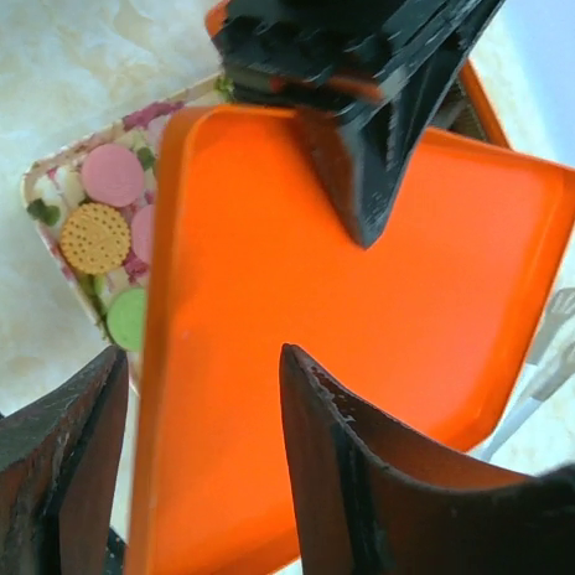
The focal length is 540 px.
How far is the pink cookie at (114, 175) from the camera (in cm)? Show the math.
True size ≈ 4.5 cm
Opposite edges: (82, 165), (143, 184)
Size in pixels = √((143 − 82)² + (184 − 165)²) = 64 px
Distance = focal length × true size / size in pixels = 540 × 4.5 / 64 = 38.0 cm
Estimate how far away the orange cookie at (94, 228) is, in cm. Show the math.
True size ≈ 4.8 cm
Opposite edges: (94, 203), (94, 274)
Size in pixels = 274 − 203 = 71 px
Distance = focal length × true size / size in pixels = 540 × 4.8 / 71 = 36.5 cm
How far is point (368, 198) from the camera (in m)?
0.205
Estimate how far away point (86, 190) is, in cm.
36.6
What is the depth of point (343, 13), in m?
0.159
